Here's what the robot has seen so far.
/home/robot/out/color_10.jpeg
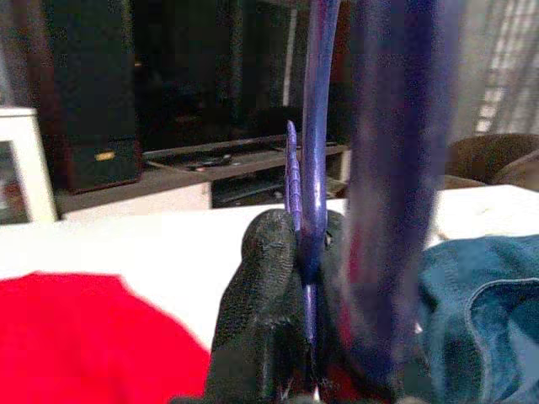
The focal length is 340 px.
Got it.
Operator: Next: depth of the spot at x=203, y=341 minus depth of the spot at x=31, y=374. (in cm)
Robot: 8.2
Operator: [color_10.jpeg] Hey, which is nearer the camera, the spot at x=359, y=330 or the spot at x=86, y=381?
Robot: spot at x=359, y=330
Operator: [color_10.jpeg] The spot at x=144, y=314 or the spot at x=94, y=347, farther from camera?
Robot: spot at x=144, y=314
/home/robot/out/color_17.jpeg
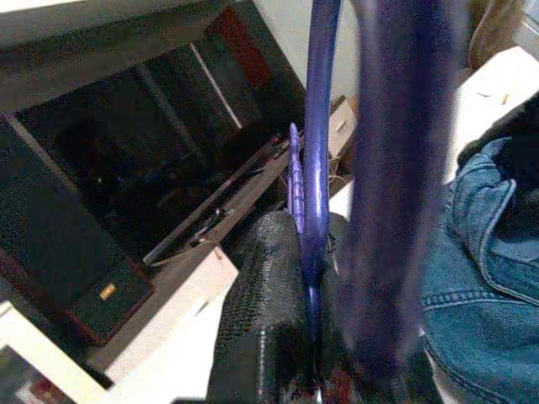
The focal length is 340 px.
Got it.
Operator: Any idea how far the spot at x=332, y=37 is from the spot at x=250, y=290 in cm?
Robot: 5.8
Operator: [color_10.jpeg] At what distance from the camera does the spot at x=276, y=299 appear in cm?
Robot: 6.4
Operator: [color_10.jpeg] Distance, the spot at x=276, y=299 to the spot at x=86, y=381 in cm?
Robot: 27.8
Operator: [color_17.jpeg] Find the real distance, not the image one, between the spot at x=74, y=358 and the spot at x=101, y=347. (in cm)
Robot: 7.2
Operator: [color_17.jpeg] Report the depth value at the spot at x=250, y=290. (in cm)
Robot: 6.4
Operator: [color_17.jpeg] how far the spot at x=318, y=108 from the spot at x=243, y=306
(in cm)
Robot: 4.7
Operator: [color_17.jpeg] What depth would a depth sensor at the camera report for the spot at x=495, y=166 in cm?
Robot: 24.3
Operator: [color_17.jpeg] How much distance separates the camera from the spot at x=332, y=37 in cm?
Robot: 7.7
